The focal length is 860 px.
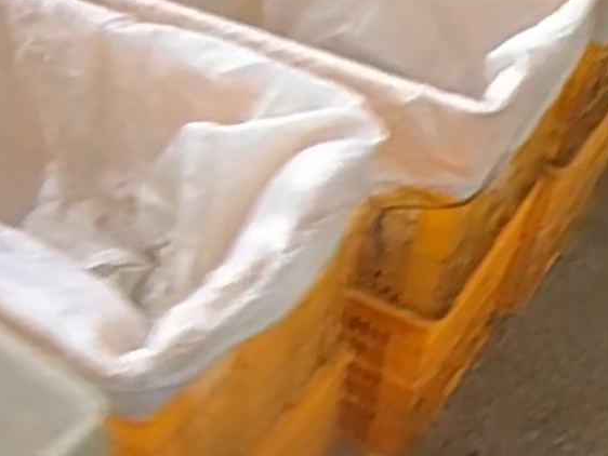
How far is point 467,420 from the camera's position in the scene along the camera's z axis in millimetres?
1770

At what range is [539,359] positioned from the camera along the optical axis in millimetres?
1892

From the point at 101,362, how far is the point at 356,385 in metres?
0.880

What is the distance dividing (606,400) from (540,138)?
0.642 m

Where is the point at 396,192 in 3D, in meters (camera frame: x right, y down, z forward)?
(0.125, -0.047, 1.214)

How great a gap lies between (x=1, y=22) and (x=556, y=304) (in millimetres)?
1348

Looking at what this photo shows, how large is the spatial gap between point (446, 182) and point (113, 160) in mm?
540

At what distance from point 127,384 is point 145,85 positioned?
550 millimetres

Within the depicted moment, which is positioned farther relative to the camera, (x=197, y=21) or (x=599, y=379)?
(x=599, y=379)

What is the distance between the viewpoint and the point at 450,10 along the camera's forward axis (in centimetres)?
155.9

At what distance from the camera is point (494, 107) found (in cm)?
115.2

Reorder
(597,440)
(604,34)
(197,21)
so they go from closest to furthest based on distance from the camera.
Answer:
(197,21), (604,34), (597,440)

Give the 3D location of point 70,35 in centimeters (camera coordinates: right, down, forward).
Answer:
(-35.5, -29.4, 131.0)

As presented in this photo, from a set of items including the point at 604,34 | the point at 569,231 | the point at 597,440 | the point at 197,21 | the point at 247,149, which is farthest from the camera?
the point at 569,231

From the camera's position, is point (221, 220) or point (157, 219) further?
point (157, 219)

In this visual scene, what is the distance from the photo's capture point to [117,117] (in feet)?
4.327

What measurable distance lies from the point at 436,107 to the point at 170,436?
54.4 centimetres

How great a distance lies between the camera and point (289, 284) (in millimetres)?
911

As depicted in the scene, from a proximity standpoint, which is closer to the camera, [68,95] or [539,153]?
[68,95]

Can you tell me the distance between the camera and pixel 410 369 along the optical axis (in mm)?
1465

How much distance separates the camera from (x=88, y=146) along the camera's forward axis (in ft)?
4.656

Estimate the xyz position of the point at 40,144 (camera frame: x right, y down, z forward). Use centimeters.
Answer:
(-42.9, -13.7, 138.4)

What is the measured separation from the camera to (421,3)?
5.106ft
